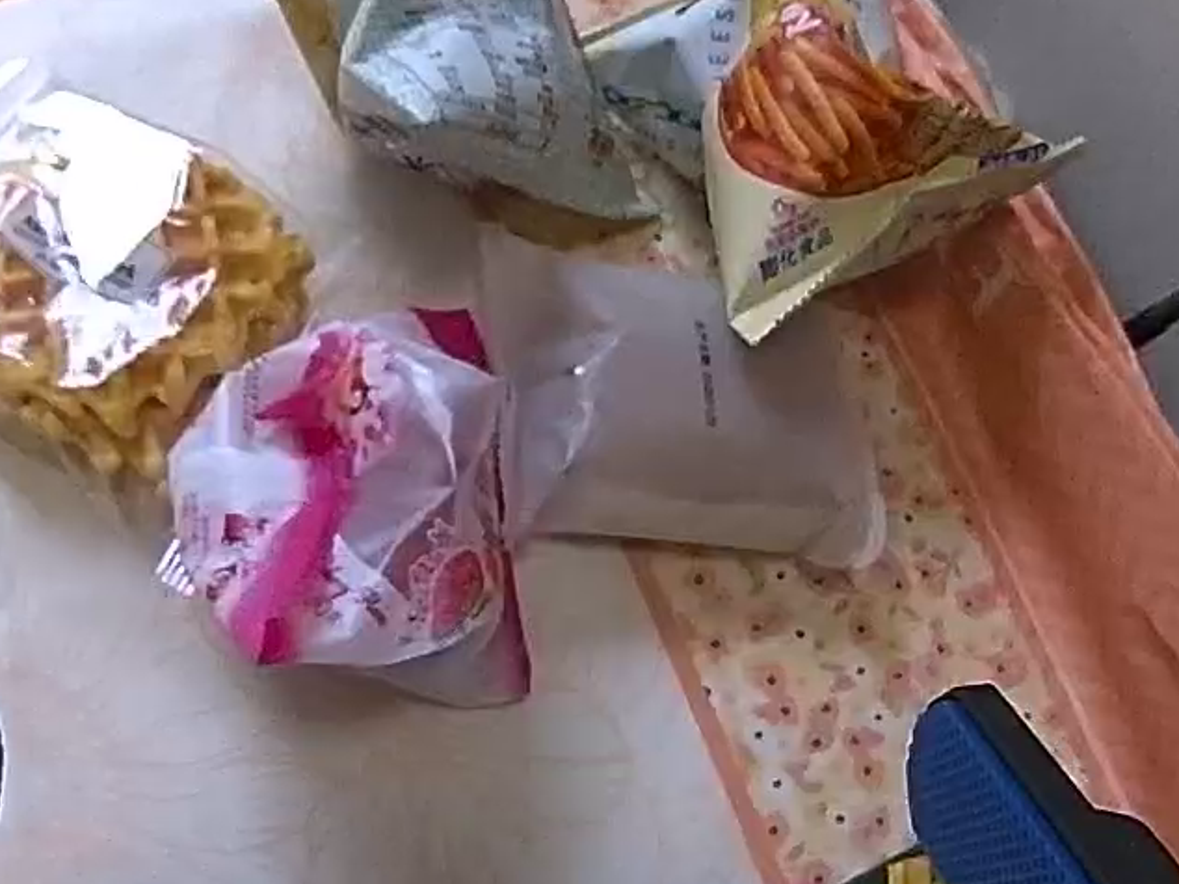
> If the pink packet near (359, 520) and the white packet near (694, 399) traded places in a tray, with the white packet near (694, 399) moving to where the pink packet near (359, 520) is, which way in the image would the white packet near (694, 399) move, left or right?
left
> From the camera's view, the white packet near (694, 399) is not on which side of the pink packet near (359, 520): left or right?
left
